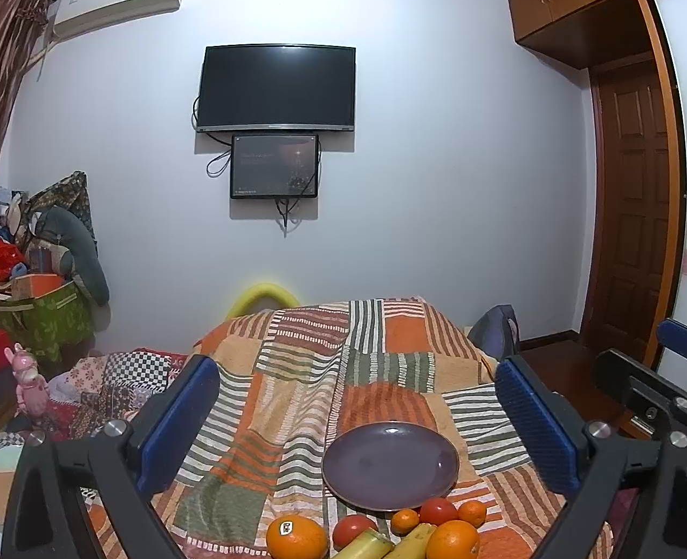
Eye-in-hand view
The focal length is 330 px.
In this image, which is closer: the striped blanket at pixel column 303, row 390 or the red tomato at pixel column 355, row 530?
The red tomato.
If I'm looking through this camera, how far away is the small tangerine at pixel column 404, row 520, in centimetres? No need to be exact. Say it as you would aloud.
Thirty centimetres.
Using depth, how far is the spot at column 407, row 311 from the small tangerine at pixel column 404, row 520, in centimetres? No need to be exact. Say it as you would aloud.
Sixty-eight centimetres.
